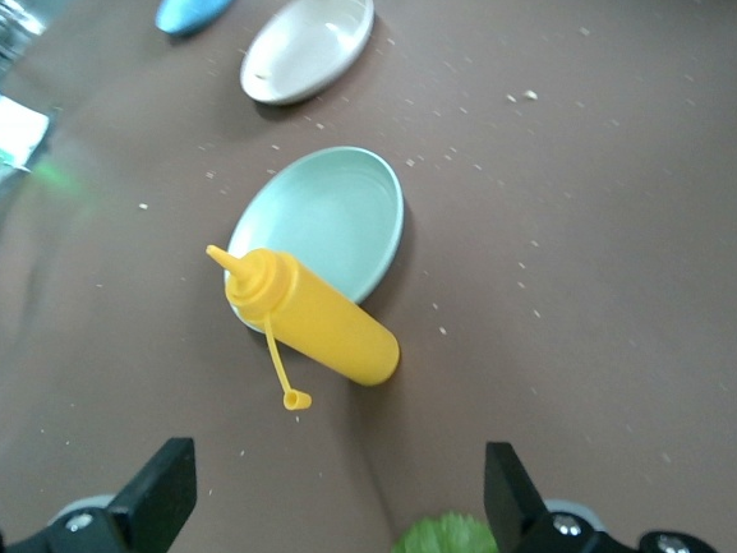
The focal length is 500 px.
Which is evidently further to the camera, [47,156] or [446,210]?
[47,156]

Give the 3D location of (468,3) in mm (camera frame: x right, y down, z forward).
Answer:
(110, -301, 537)

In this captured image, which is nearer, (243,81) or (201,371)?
(201,371)

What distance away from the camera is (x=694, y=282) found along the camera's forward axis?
30.4 centimetres

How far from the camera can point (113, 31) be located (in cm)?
113.4

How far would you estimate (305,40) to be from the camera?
638 millimetres

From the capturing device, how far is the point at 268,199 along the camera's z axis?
525mm

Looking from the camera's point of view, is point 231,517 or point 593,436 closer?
point 593,436

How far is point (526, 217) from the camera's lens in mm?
384

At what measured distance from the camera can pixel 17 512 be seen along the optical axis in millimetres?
538

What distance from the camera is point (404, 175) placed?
0.471 metres

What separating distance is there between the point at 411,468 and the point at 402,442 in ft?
0.062

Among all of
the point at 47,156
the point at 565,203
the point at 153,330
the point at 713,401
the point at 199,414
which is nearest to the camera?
the point at 713,401

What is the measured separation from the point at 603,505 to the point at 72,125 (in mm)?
1104

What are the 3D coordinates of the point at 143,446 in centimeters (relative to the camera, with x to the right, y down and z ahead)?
(-22.0, 16.7, 48.7)

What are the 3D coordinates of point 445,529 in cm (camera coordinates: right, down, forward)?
(4.8, 16.0, 31.1)

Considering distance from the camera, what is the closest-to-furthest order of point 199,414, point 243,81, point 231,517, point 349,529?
point 349,529
point 231,517
point 199,414
point 243,81

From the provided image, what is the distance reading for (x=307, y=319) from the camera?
0.294 metres

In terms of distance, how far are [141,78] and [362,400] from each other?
2.687ft

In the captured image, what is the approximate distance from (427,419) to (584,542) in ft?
0.855

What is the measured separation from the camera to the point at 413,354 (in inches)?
15.05

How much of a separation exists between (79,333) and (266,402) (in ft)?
1.135

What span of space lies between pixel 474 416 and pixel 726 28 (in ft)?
1.151
